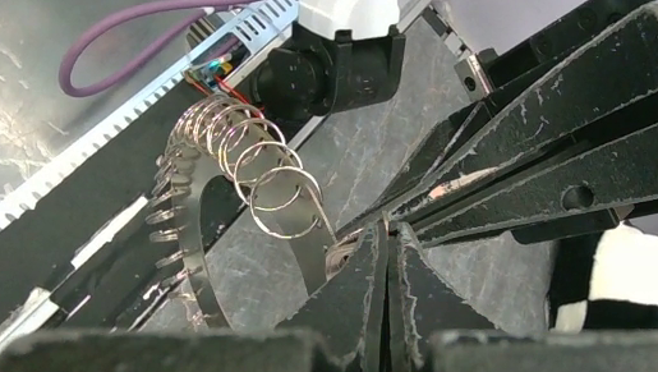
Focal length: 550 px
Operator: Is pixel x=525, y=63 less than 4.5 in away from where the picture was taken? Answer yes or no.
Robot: no
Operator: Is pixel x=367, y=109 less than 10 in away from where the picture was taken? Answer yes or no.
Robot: no
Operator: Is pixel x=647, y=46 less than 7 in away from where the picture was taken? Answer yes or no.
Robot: yes
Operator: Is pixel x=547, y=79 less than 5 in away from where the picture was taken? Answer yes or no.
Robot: no
